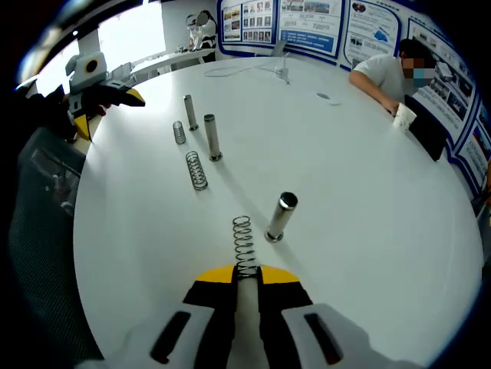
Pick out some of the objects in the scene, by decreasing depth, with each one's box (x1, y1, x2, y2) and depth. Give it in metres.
- silver metal pin: [183, 95, 199, 131]; 0.193 m
- silver metal pin: [204, 115, 222, 161]; 0.187 m
- silver metal pin: [265, 192, 298, 243]; 0.091 m

